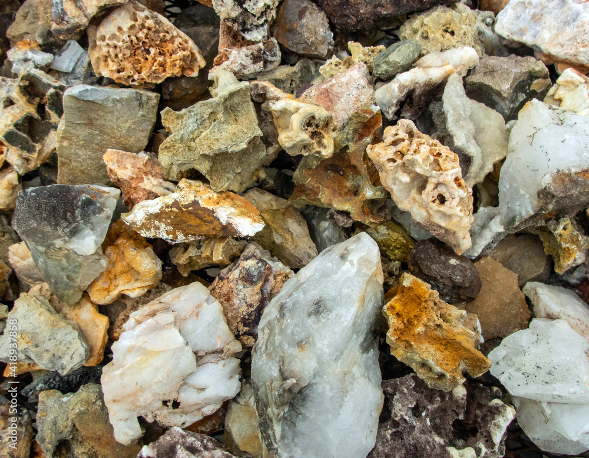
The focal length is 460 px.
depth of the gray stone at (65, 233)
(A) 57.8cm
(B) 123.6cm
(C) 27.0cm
(C) 27.0cm
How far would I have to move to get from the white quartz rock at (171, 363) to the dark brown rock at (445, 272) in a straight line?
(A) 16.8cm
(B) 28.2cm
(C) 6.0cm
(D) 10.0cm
(A) 16.8cm
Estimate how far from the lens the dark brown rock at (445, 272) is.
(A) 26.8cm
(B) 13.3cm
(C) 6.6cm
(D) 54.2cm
(A) 26.8cm
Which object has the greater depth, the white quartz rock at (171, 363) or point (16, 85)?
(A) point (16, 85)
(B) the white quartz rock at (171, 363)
(A) point (16, 85)
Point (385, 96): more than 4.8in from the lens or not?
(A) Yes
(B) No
(A) Yes
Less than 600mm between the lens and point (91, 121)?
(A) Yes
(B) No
(A) Yes
